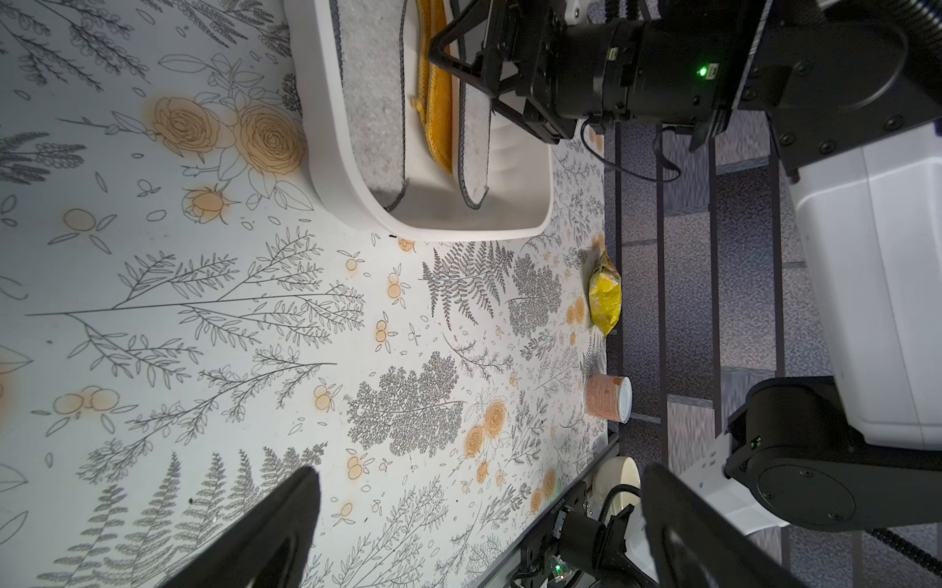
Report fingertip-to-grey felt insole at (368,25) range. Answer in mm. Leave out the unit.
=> 263
